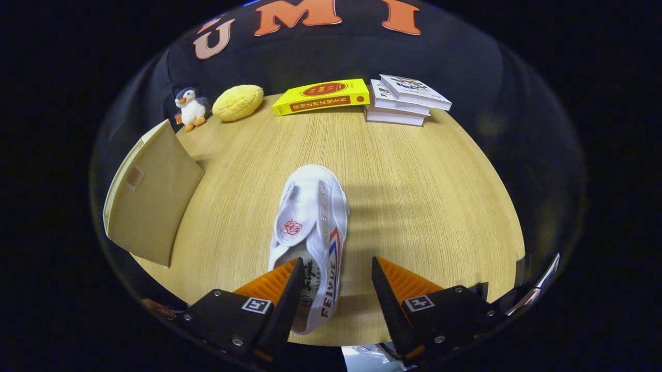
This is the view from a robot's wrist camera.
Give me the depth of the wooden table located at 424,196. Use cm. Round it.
24 centimetres
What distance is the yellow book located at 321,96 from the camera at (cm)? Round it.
34 centimetres
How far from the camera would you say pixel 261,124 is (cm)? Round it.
37 centimetres
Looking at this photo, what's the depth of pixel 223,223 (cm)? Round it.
23 centimetres
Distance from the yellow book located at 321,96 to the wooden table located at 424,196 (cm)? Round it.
33 centimetres
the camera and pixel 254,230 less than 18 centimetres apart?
No
